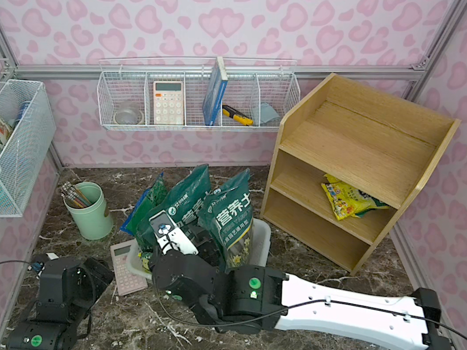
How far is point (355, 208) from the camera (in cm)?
85.2
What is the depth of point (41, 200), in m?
1.167
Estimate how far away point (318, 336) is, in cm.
84.3
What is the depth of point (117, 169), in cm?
123.6
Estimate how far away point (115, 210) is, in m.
1.110
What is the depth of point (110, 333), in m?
0.853
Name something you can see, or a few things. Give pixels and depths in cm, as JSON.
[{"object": "yellow fertilizer packet", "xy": [346, 201], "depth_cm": 86.4}, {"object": "wooden shelf unit", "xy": [349, 159], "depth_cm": 79.5}, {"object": "mint green pen cup", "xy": [93, 221], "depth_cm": 98.0}, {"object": "coloured pencils in cup", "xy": [75, 198], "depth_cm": 93.3}]
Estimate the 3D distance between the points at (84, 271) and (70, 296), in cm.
10.3
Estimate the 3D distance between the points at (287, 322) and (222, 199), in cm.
38.7
